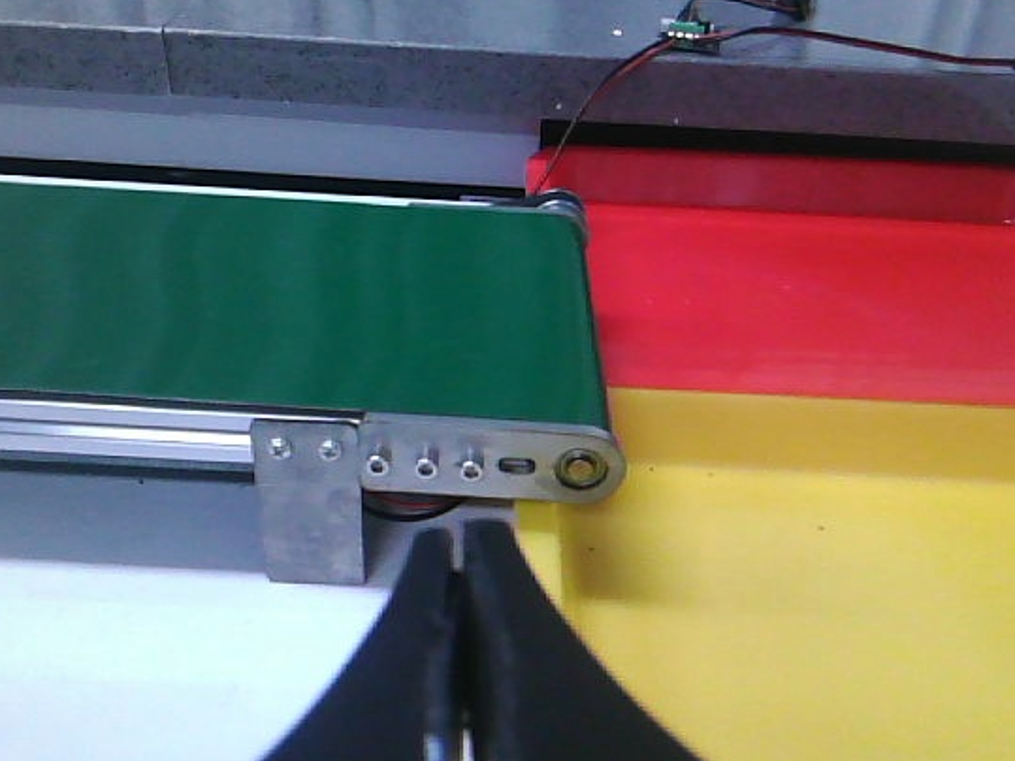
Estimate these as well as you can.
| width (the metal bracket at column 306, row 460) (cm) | 3.4 |
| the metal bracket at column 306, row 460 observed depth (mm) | 292 |
